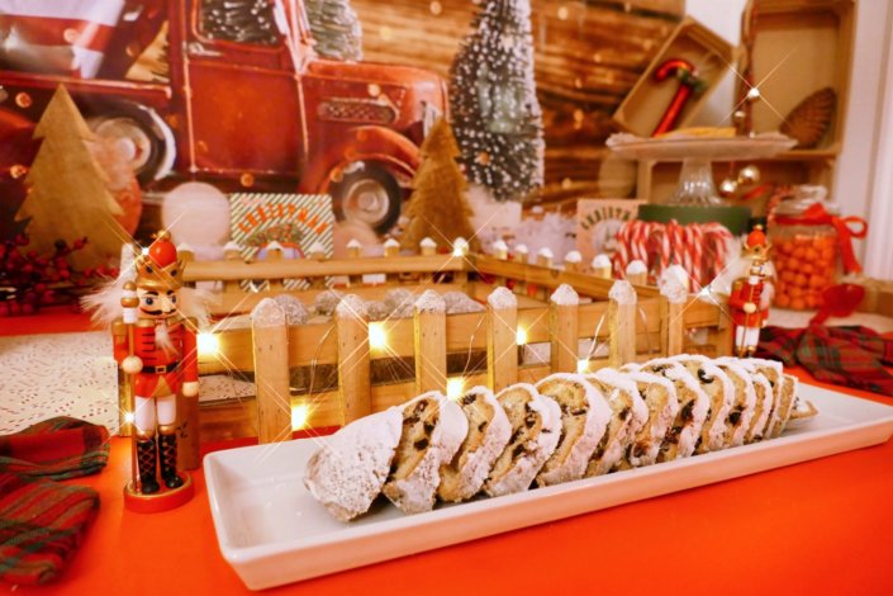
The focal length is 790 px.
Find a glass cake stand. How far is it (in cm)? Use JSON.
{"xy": [697, 159], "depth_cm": 119.0}
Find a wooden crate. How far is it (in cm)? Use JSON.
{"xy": [432, 339], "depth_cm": 68.1}
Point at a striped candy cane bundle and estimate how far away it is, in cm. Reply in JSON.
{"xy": [674, 247], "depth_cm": 102.9}
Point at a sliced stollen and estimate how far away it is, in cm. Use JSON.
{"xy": [424, 450], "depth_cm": 54.1}
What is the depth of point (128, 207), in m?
1.150
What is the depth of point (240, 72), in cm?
118.4
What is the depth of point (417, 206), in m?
1.324
